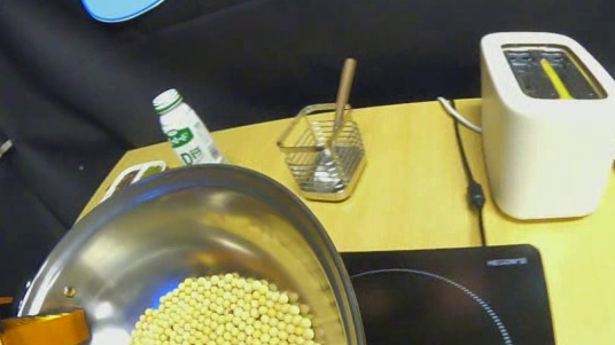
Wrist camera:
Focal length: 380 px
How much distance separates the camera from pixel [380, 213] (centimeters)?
44
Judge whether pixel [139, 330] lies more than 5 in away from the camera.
yes
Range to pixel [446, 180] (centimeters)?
45
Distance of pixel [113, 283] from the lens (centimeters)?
24
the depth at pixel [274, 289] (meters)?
0.21
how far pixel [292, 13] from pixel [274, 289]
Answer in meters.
0.62
